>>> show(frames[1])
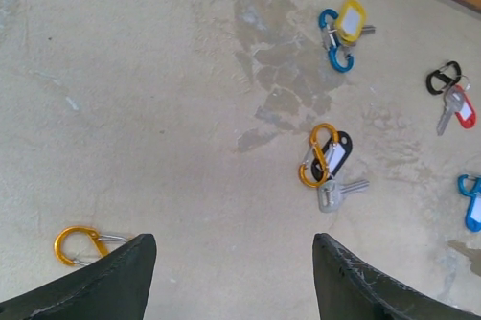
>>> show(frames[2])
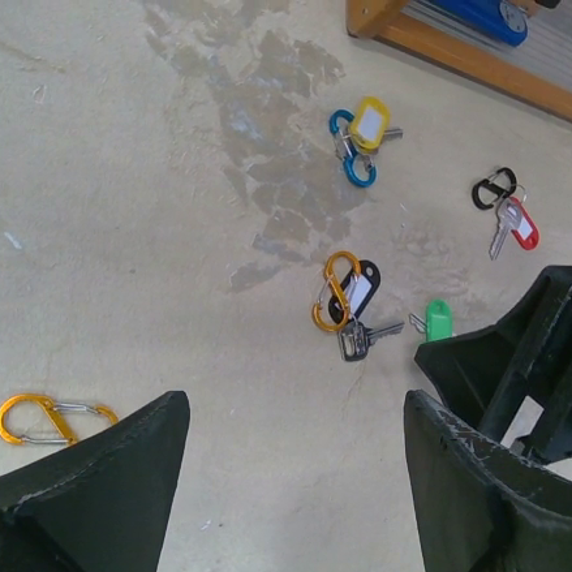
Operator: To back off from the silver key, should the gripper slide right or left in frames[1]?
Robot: left
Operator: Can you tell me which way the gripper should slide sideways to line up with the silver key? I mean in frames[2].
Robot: right
